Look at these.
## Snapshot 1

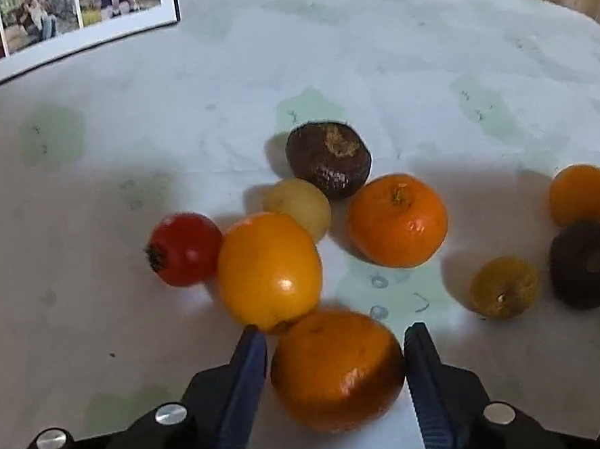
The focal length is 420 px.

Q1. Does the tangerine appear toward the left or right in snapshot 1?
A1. right

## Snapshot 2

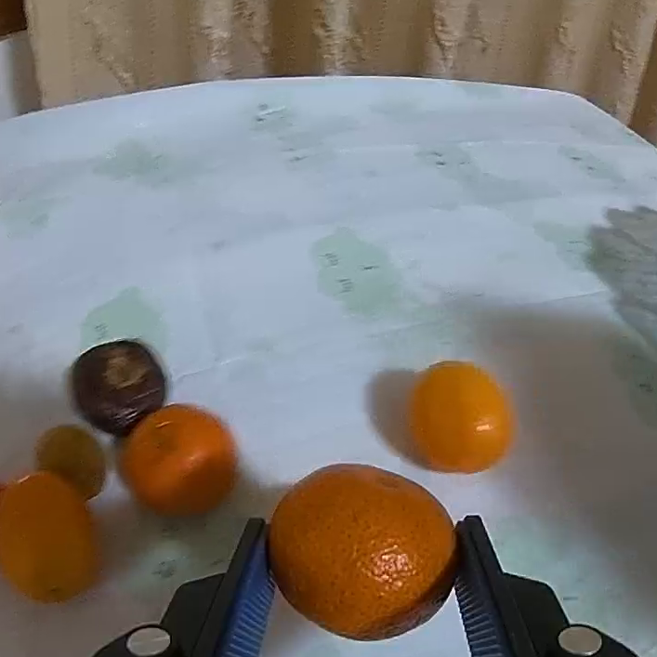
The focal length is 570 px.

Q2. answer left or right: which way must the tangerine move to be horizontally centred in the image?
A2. left

